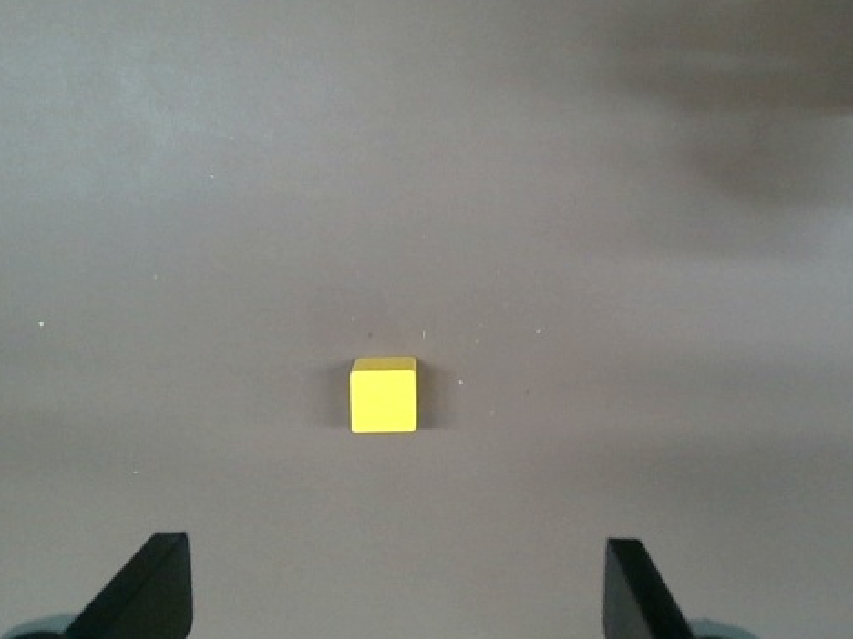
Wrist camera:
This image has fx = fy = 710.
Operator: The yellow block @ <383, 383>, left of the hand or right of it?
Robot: Left!
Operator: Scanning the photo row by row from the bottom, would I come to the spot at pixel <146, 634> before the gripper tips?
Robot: Yes.
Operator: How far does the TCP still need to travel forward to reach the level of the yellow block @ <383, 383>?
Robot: Roughly 0.371m.
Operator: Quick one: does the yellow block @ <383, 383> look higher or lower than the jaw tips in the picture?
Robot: Higher.
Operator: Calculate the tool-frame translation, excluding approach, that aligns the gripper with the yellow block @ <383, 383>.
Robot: Left 0.037m, then down 0.047m.
